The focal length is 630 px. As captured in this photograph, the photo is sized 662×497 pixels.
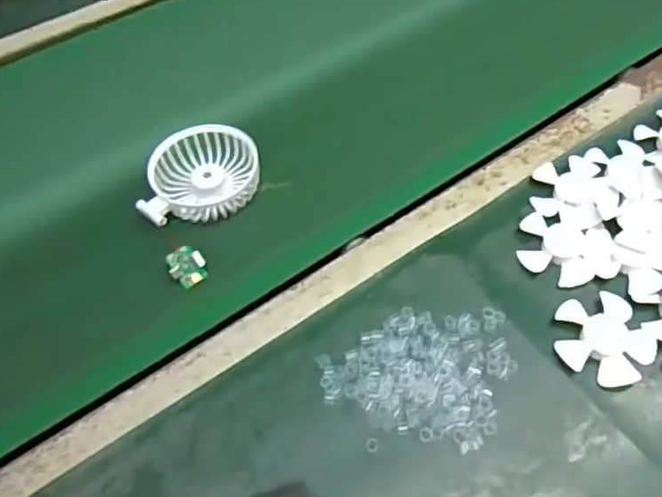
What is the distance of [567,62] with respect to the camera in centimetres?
77.3

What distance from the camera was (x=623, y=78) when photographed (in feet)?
1.996

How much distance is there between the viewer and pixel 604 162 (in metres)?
0.531

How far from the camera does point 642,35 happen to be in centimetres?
75.6

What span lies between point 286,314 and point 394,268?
9.1 centimetres

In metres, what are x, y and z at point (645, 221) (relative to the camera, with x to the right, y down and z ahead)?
(0.257, -0.022, 0.487)

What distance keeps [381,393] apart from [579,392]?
138 mm

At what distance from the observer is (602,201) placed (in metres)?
0.499

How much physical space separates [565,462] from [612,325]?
0.109m

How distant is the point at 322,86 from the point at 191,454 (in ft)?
1.542

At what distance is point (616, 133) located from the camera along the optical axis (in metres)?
0.552

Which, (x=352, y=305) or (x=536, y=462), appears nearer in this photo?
(x=536, y=462)

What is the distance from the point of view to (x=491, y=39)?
77.4cm

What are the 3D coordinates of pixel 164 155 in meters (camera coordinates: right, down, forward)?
(-0.140, -0.080, 0.549)

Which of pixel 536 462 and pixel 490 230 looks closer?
pixel 536 462

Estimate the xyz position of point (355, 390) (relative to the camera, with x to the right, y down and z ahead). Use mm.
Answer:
(19, 97, 433)

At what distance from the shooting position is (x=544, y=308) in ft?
1.514

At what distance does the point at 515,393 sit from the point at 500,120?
46.3cm

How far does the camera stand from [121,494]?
0.402m

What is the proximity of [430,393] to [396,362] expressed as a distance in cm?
3.3
